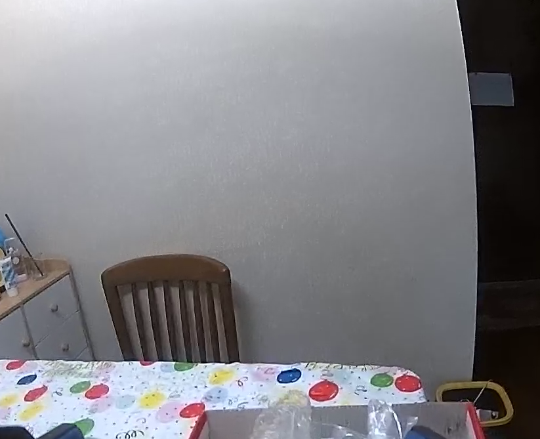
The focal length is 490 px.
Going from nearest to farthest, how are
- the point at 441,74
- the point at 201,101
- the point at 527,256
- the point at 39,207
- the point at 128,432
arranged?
the point at 128,432 < the point at 441,74 < the point at 201,101 < the point at 39,207 < the point at 527,256

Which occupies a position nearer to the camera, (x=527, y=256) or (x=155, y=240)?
(x=155, y=240)

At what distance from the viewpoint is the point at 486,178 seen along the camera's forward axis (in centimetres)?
281.4

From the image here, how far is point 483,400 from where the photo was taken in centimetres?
137.0

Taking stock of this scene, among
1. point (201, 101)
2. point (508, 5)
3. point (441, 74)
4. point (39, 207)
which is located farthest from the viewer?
point (508, 5)

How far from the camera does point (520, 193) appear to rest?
110.56 inches

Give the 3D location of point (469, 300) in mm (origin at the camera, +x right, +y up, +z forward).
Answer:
(617, -228, 1406)

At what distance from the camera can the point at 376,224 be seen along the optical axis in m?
1.40

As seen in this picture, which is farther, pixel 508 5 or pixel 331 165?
pixel 508 5

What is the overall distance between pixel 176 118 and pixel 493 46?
7.307 ft

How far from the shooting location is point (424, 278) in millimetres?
1412

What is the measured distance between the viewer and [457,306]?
1.42 metres

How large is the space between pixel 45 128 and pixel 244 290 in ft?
2.75

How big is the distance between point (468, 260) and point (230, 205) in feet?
2.39

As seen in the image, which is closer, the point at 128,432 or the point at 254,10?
the point at 128,432

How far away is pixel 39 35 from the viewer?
1.41 meters

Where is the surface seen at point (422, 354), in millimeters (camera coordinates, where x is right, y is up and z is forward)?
(490, -411, 1458)

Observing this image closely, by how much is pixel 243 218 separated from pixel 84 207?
0.52 m

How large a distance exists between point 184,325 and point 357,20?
1067mm

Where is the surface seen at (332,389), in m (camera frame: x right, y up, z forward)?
(0.094, -0.246, 0.681)

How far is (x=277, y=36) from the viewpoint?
133.1 cm

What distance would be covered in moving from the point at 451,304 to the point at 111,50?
1293 millimetres

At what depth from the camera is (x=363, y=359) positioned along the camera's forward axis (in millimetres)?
1489
